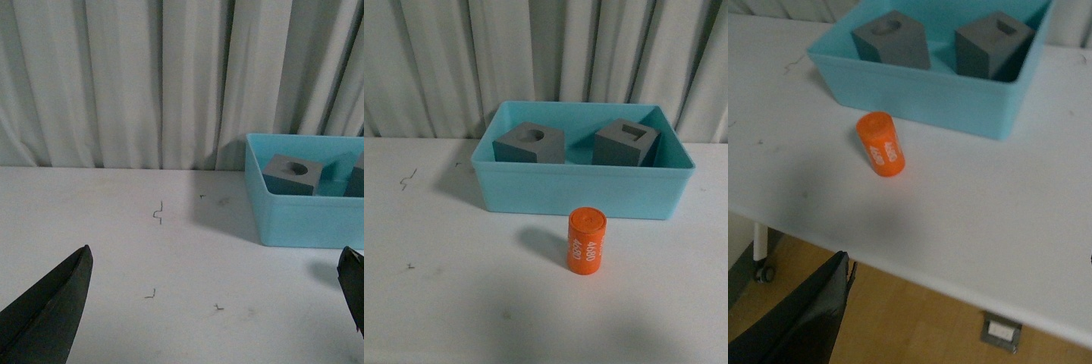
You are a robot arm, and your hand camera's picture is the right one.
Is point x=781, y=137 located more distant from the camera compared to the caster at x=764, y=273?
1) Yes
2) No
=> 2
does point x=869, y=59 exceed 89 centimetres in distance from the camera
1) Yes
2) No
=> 2
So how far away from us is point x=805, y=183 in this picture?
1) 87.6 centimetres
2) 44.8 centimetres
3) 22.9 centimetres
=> 2
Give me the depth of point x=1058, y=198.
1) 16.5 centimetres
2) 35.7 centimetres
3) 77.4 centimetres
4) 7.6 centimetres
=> 2
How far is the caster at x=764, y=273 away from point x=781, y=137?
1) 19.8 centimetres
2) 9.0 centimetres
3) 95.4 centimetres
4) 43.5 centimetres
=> 3
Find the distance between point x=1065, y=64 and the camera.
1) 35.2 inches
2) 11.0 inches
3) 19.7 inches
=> 3
